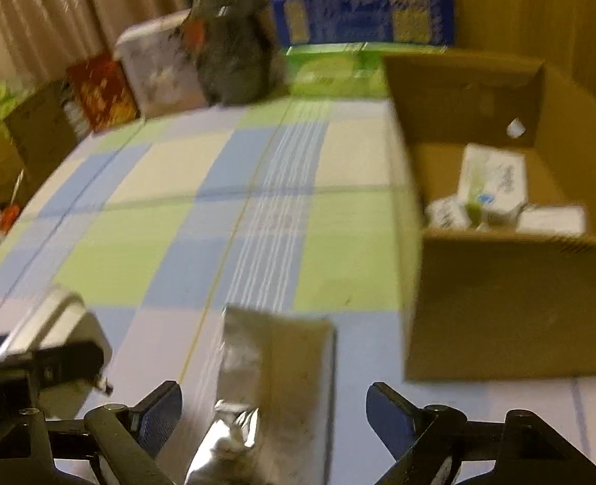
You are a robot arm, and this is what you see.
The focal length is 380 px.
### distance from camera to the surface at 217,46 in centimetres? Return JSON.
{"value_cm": 56.6}

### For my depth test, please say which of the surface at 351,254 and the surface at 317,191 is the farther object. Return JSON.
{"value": "surface at 317,191"}

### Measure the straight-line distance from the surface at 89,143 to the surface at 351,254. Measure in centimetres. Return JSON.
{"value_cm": 59.6}

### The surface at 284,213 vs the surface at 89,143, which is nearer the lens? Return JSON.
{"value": "surface at 284,213"}

